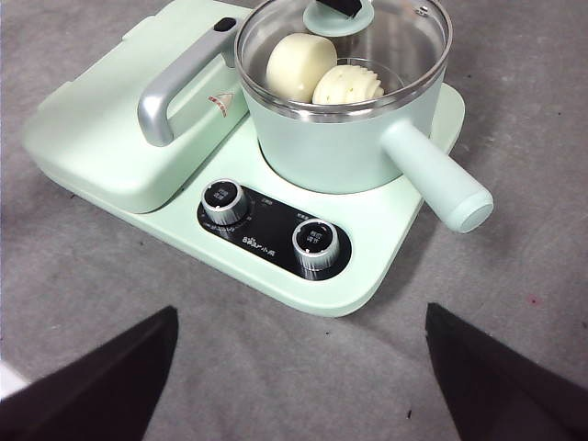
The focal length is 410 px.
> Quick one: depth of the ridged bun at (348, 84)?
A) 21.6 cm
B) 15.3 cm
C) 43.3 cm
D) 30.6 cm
D)
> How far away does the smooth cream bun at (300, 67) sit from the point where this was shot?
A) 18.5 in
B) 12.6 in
B)
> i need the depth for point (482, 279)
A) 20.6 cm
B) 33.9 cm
B)
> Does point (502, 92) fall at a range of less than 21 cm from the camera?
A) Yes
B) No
B)
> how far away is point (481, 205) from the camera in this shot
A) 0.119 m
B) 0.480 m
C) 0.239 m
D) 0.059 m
C)
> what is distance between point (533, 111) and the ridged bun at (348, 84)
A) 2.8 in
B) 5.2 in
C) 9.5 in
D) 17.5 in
C)
